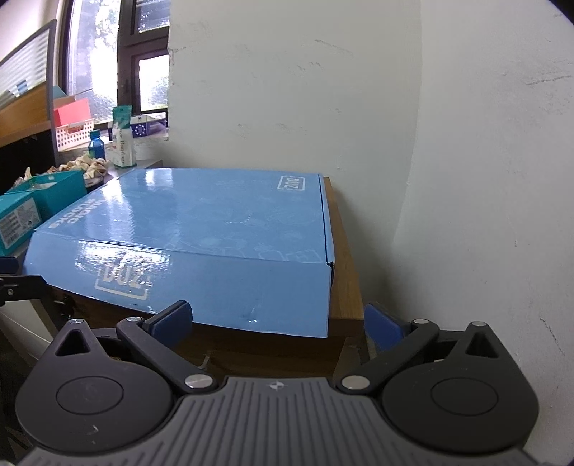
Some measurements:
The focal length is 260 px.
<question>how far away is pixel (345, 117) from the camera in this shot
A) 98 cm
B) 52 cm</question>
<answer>B</answer>
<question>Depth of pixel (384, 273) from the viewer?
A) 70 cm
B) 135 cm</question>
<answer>A</answer>
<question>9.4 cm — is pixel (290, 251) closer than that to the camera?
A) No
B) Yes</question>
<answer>A</answer>
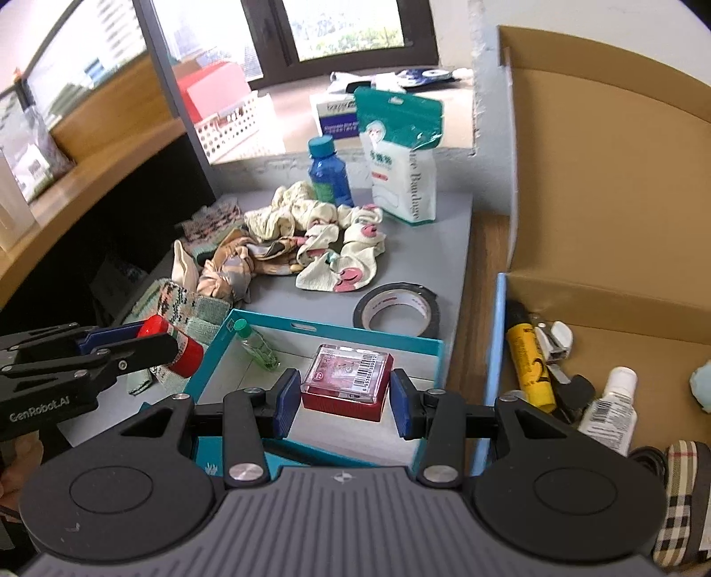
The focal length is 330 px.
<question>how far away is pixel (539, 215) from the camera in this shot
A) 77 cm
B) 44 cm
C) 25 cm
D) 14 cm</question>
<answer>C</answer>
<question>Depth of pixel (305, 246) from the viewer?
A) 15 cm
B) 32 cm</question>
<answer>B</answer>
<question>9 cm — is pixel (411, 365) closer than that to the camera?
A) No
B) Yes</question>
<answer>A</answer>
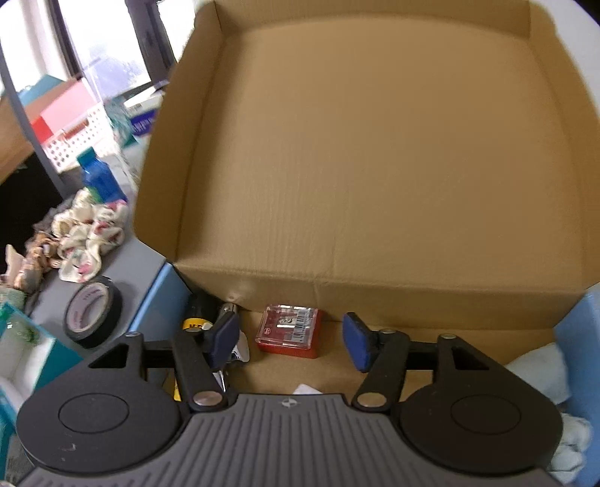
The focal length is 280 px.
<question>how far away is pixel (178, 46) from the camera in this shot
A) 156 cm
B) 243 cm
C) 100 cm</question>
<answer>C</answer>
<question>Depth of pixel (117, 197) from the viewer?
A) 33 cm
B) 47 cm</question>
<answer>A</answer>
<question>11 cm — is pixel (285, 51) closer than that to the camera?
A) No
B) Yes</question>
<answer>A</answer>
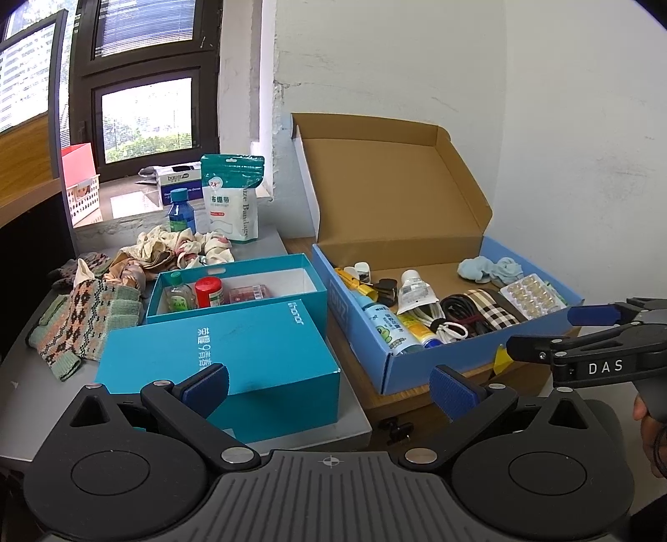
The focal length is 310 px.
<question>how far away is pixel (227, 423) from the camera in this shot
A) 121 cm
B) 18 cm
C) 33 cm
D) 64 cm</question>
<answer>B</answer>
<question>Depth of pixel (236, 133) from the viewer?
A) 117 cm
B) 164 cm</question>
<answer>A</answer>
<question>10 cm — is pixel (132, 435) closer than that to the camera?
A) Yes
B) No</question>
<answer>A</answer>
